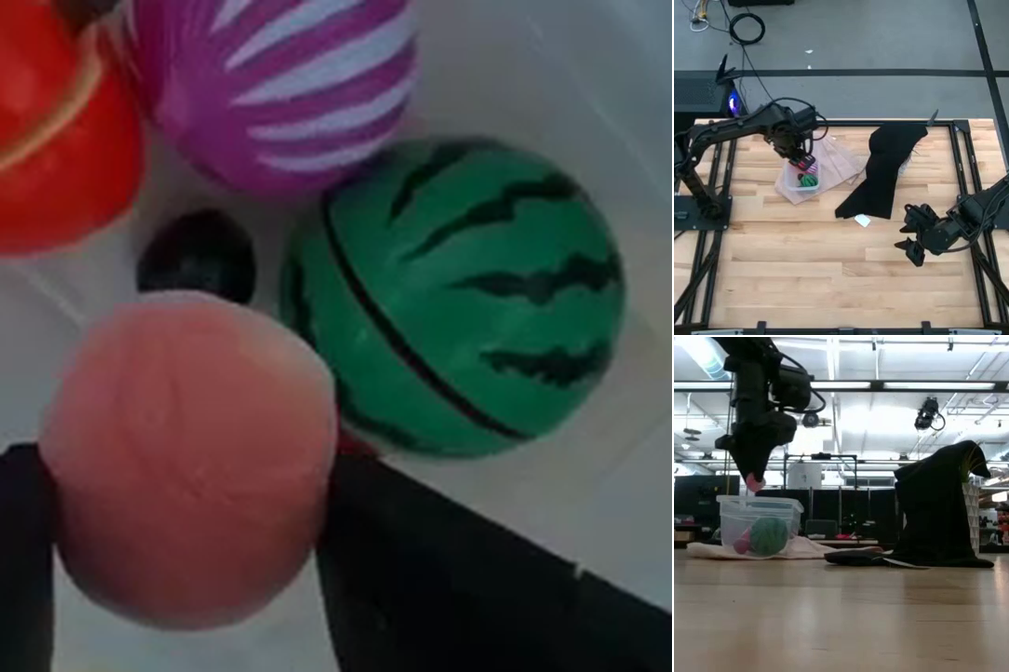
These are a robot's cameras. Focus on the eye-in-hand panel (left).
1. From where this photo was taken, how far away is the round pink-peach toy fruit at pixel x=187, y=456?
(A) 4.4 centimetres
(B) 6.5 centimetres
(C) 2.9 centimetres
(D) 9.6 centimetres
D
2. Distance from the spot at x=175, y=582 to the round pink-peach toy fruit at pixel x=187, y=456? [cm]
1.2 centimetres
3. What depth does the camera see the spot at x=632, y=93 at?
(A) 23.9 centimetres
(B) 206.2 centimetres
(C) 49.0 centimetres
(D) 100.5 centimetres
A
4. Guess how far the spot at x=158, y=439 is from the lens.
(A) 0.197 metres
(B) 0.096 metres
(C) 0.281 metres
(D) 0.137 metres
B
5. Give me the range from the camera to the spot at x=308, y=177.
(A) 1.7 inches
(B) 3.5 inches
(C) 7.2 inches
C
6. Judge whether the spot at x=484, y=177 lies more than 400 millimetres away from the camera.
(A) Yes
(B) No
B
